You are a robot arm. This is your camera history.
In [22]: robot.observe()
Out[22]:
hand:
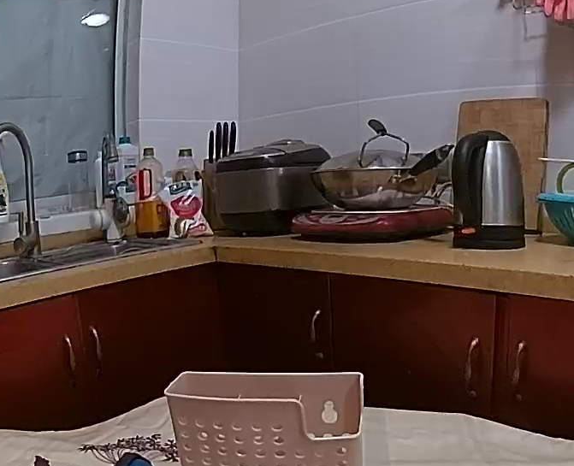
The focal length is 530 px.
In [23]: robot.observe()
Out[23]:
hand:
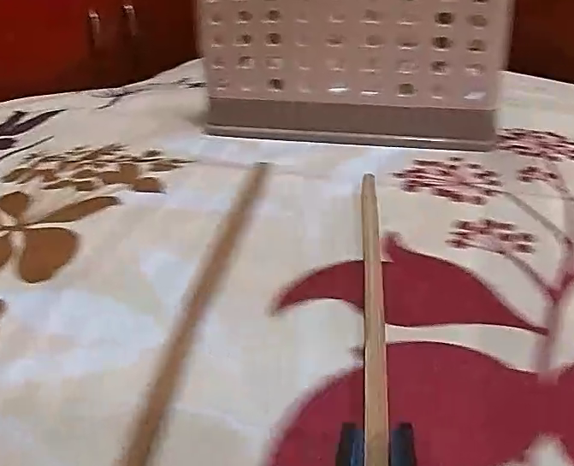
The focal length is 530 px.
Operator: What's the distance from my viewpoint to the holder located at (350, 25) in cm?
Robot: 27.2
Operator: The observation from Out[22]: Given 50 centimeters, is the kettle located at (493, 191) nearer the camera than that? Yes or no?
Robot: No.
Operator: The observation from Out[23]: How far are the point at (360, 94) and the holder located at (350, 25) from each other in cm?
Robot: 4.1
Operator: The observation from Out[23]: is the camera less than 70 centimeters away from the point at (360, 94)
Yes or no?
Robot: Yes.
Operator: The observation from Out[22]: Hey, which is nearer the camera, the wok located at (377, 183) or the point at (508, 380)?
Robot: point at (508, 380)
